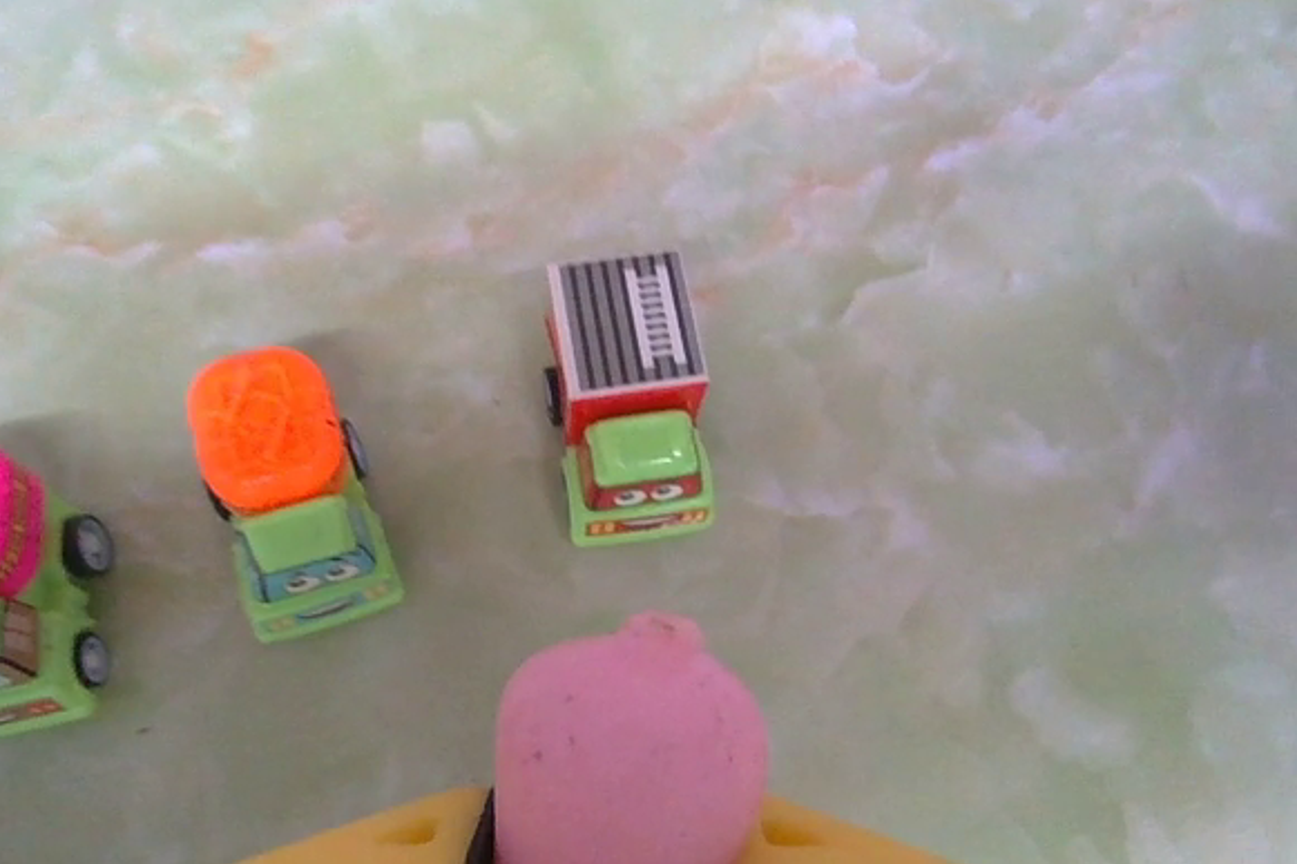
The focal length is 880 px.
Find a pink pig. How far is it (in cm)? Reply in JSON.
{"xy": [630, 742], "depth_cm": 7.7}
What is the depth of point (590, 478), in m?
0.167
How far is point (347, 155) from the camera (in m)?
0.214
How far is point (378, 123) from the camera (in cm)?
21.7
